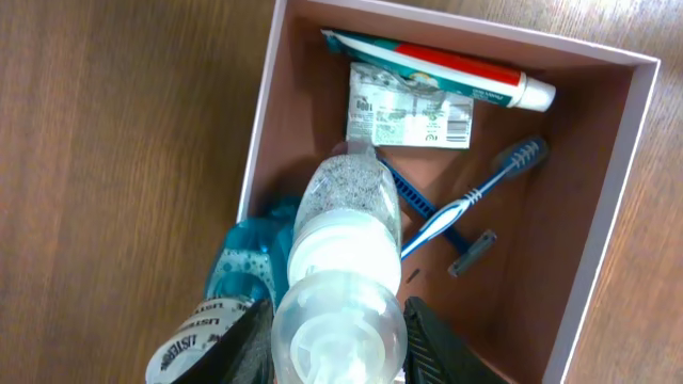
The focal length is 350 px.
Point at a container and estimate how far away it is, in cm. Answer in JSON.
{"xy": [513, 307], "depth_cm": 25.1}
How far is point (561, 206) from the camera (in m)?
0.220
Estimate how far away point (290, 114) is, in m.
0.259
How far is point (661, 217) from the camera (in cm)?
26.7
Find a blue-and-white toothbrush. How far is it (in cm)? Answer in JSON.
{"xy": [518, 159], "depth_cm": 24.5}
